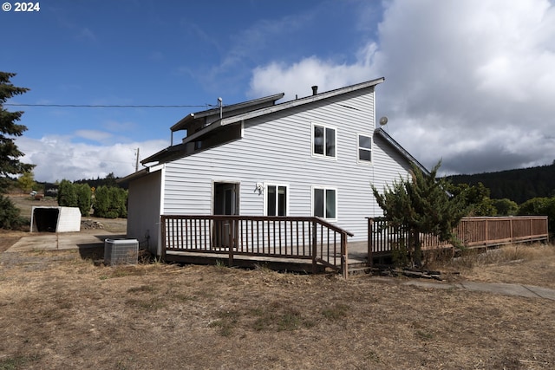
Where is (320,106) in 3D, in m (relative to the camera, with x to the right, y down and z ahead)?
(1.62, -2.98, 13.43)

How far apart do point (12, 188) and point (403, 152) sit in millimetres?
21443

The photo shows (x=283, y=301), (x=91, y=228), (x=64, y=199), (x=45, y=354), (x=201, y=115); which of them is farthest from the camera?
(x=64, y=199)

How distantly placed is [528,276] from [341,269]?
461 cm

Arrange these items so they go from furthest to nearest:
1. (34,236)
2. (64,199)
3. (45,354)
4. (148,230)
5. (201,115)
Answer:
1. (64,199)
2. (34,236)
3. (201,115)
4. (148,230)
5. (45,354)

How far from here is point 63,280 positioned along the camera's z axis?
7512 mm

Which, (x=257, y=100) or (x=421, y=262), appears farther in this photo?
(x=257, y=100)

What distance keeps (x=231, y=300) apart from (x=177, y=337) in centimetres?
174

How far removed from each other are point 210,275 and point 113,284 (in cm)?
201

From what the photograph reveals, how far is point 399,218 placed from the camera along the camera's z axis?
27.9 ft

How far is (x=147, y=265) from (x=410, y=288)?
634 cm

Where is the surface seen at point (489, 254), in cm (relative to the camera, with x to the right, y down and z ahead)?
(675, 221, 1131)

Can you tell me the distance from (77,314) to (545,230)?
61.4 ft

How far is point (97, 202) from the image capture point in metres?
32.2

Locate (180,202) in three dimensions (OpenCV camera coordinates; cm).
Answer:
(-276, 49, 1014)

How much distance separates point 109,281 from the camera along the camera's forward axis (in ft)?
24.5

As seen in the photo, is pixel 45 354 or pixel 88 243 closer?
pixel 45 354

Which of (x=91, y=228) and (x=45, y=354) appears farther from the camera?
(x=91, y=228)

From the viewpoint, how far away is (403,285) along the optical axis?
7328 mm

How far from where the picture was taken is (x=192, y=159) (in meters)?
10.3

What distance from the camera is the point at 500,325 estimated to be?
15.9ft

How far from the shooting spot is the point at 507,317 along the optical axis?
518 cm

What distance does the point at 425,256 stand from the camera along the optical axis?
31.8 feet
